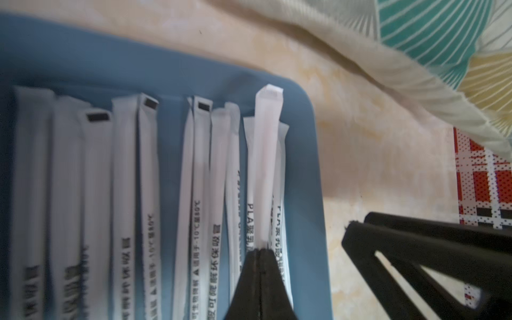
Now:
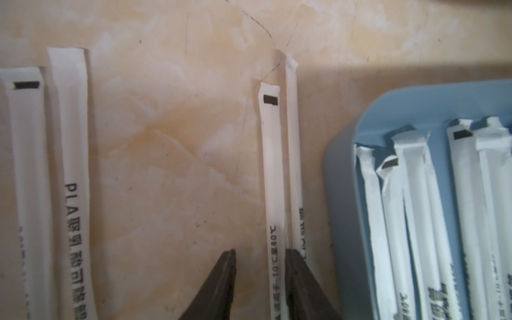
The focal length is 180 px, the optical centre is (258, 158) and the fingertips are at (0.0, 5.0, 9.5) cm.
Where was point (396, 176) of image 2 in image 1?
[105, 132]
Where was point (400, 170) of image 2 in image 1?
[112, 127]
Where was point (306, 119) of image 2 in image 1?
out of view
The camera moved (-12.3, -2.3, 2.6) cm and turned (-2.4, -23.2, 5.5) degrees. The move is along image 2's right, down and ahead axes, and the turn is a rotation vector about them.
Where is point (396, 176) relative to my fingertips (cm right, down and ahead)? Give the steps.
In image 1: (105, 132)
Lens distortion: small
Corrected for the turn = (105, 132) rotated by (2.4, 23.2, -5.5) degrees = (200, 139)
Shift in x = 200 - 396 = -196 px
Pixels from centre = 200 - 258 = -58 px
Depth = (focal length × move right - pixels from centre × move ahead) / shift = (180 × (-12.3) - (-58) × 2.6) / (-196) = (-2214 - (-150.8)) / (-196) = -2063.2 / (-196) = 10.5 cm
Right of the camera = (x - centre x) × depth / focal length = (396 - 258) × 10.5 / 180 = 8.1 cm
Down from the camera = (y - centre y) × depth / focal length = (176 - 158) × 10.5 / 180 = 1.1 cm
Offset = (right, down, depth) - fingertips = (8.1, 1.1, 10.5) - (0.0, 5.0, 9.5) = (8.1, -3.9, 1.0) cm
Between the fingers? no
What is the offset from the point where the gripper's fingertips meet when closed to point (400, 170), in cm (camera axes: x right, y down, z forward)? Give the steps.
In image 1: (112, 127)
Lens distortion: small
Corrected for the turn = (112, 127) rotated by (2.4, 23.2, -5.5) degrees = (204, 134)
Shift in x = 204 - 400 = -196 px
Pixels from centre = 204 - 258 = -54 px
Depth = (focal length × move right - pixels from centre × move ahead) / shift = (180 × (-12.3) - (-54) × 2.6) / (-196) = (-2214 - (-140.4)) / (-196) = -2073.6 / (-196) = 10.6 cm
Right of the camera = (x - centre x) × depth / focal length = (400 - 258) × 10.6 / 180 = 8.4 cm
Down from the camera = (y - centre y) × depth / focal length = (170 - 158) × 10.6 / 180 = 0.7 cm
Offset = (right, down, depth) - fingertips = (8.4, 0.7, 10.6) - (0.0, 5.0, 9.5) = (8.4, -4.3, 1.1) cm
Between the fingers? no
